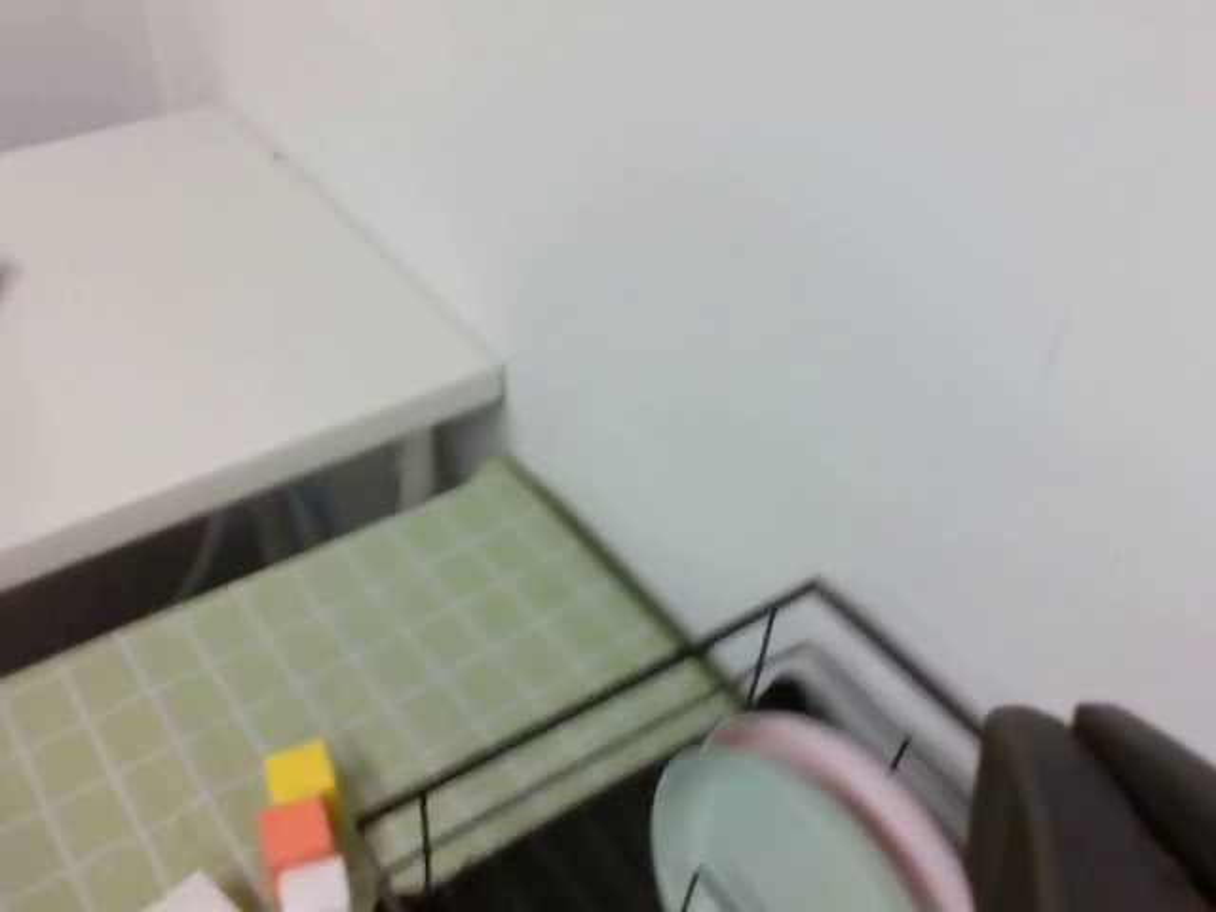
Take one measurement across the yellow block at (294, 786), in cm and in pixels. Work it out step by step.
Actual span ≈ 3.8 cm
Edge pixels: (268, 793), (335, 778)
Apparent span = √((335 - 268)² + (793 - 778)²) = 69 px
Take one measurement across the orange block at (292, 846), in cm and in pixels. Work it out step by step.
Actual span ≈ 3.6 cm
Edge pixels: (264, 854), (332, 836)
Apparent span = √((332 - 264)² + (854 - 836)²) = 70 px
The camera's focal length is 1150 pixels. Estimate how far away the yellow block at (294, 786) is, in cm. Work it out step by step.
Distance = focal length × actual span / apparent span = 1150 × 3.8 / 69 = 63.3 cm
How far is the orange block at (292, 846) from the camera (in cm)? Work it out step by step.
Distance = focal length × actual span / apparent span = 1150 × 3.6 / 70 = 59.1 cm
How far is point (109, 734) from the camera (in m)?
0.71
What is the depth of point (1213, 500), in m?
0.45
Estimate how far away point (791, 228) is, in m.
0.59
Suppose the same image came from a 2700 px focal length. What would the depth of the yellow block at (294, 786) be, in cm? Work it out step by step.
Distance = focal length × actual span / apparent span = 2700 × 3.8 / 69 = 148.7 cm
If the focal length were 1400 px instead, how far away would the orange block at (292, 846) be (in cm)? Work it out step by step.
Distance = focal length × actual span / apparent span = 1400 × 3.6 / 70 = 72.0 cm
